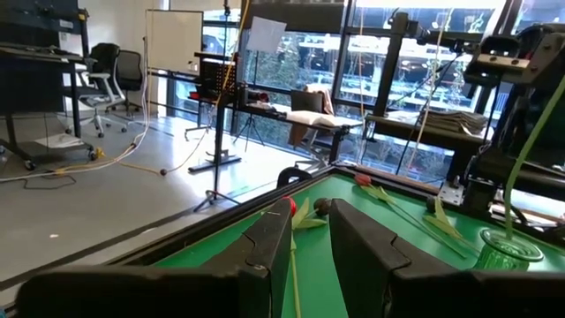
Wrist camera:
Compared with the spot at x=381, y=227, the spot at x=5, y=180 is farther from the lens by 2.20 meters.
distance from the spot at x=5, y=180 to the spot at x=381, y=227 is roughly 3.17 meters
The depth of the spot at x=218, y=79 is 2.49 meters.
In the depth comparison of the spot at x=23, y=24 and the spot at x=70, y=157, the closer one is the spot at x=23, y=24.
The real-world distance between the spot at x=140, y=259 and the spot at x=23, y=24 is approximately 2.91 meters.
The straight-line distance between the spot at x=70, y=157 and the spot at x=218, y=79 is 1.81 meters.
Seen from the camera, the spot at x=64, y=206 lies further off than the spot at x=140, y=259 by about 1.71 meters.
